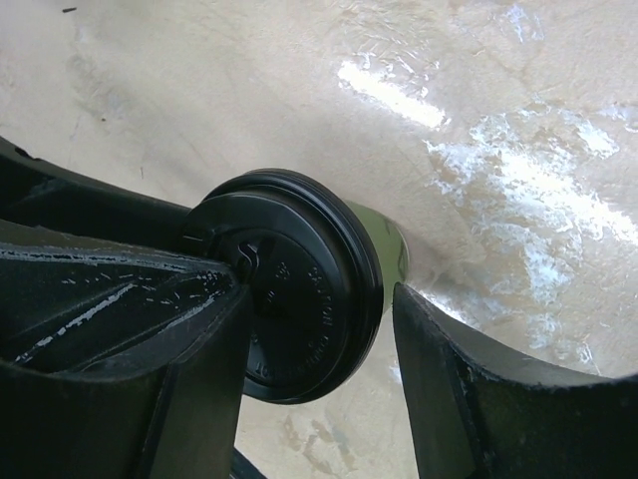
1. Under 0.5 meters from the camera, pixel (482, 327)? (yes/no)
yes
2. Give me the range from the camera to pixel (156, 379). (Unit: meters)
0.065 meters
3. Does pixel (63, 291) lie farther from the camera than pixel (287, 190)? (yes/no)
no
4. Could you estimate how far pixel (325, 211) is from the camera in meters?
0.138 meters
5. What's the range from the camera to pixel (380, 137) in meters?
0.239 meters
6. Quick one: depth of pixel (244, 33) in meters?
0.269 meters
7. Could you tell me how far apart pixel (287, 190) and pixel (63, 291) really are in meters?
0.079 meters
